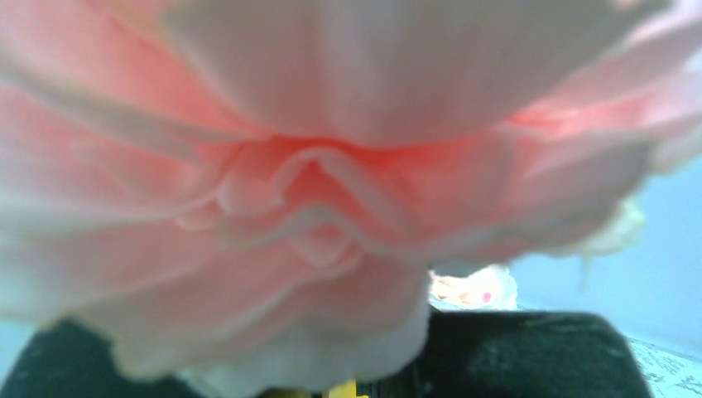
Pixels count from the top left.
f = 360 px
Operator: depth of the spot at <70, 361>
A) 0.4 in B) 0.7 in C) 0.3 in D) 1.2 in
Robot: D
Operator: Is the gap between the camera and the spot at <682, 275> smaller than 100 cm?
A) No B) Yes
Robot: B
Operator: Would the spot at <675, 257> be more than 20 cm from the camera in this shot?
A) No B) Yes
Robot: B
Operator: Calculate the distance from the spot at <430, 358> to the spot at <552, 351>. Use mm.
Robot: 11 mm
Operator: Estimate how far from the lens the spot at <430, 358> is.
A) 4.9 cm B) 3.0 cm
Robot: B
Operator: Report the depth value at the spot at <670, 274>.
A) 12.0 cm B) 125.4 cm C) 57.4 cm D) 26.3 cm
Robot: C
